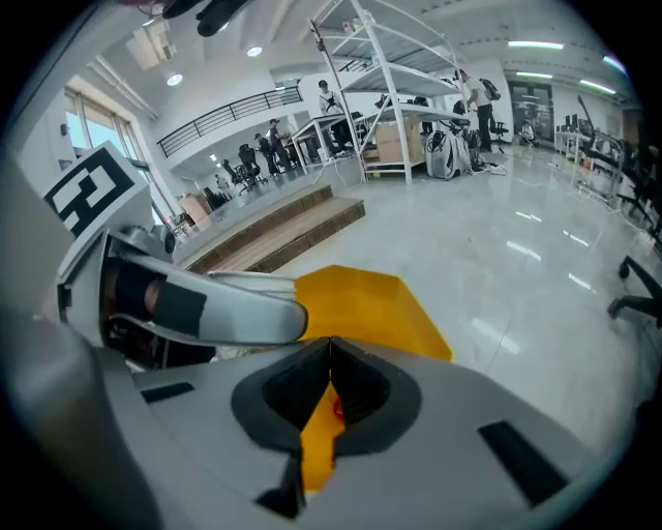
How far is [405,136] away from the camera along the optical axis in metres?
0.97

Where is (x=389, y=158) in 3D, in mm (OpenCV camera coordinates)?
(540, -961, 1234)

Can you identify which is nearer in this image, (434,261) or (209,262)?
(434,261)

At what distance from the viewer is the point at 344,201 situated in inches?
38.55

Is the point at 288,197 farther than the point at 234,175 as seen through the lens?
No

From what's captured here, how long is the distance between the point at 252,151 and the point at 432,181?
13.490 feet

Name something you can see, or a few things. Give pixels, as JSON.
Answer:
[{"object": "bin", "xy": [362, 305]}]

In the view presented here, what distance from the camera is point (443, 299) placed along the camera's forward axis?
15.60 inches

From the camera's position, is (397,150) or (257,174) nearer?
(397,150)

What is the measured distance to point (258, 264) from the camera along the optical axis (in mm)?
744

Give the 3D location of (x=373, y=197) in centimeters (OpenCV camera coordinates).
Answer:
(34.0, -52.1, 115.7)

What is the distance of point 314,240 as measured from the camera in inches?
33.57

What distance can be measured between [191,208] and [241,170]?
1871 mm

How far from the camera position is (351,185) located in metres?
1.54

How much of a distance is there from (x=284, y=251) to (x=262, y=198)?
722 millimetres

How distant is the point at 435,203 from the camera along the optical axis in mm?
817

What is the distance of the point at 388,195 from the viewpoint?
111.4 cm

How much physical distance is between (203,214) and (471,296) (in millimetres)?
5608
